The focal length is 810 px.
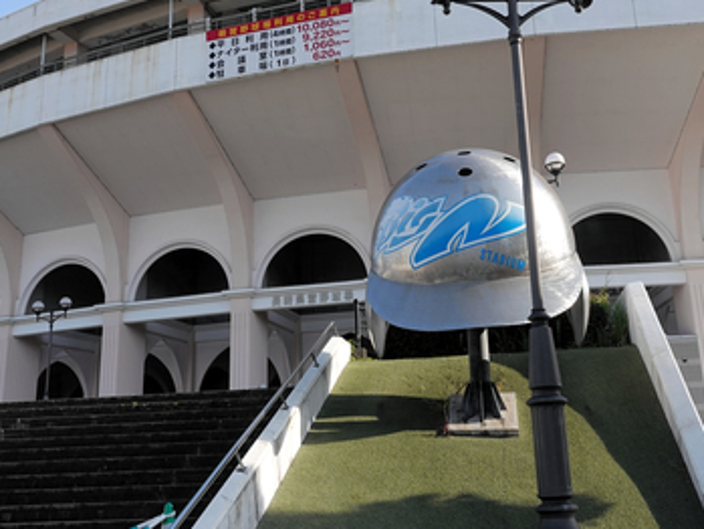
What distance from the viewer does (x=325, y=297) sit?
74.5 feet

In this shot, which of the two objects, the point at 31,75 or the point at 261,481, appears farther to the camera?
the point at 31,75

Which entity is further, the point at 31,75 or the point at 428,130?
the point at 31,75

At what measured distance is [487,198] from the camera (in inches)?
368

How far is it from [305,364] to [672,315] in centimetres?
1846

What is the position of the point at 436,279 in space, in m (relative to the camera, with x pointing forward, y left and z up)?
(9.33, -0.98, -0.17)

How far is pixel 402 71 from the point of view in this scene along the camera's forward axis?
20.2 metres

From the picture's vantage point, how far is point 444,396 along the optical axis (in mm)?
11284

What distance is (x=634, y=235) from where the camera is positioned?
26587 mm

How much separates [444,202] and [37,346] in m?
20.8

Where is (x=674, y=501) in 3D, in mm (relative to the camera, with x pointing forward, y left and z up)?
(8171, -3228, -2359)

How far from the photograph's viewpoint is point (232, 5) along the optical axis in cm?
2403

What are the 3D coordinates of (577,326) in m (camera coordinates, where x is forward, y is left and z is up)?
(10.73, -3.00, -0.81)

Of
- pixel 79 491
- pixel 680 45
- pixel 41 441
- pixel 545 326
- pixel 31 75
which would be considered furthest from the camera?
pixel 31 75

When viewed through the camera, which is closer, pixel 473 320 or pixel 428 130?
pixel 473 320

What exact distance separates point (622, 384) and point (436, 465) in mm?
3138

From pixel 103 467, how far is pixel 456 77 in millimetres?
13647

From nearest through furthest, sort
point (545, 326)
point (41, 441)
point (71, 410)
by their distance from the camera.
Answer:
1. point (545, 326)
2. point (41, 441)
3. point (71, 410)

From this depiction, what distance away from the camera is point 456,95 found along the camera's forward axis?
20.5 metres

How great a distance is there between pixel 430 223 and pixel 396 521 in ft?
10.9

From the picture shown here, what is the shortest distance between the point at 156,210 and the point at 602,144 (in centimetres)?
1337

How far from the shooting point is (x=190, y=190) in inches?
949

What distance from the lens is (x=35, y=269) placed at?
26.6 meters
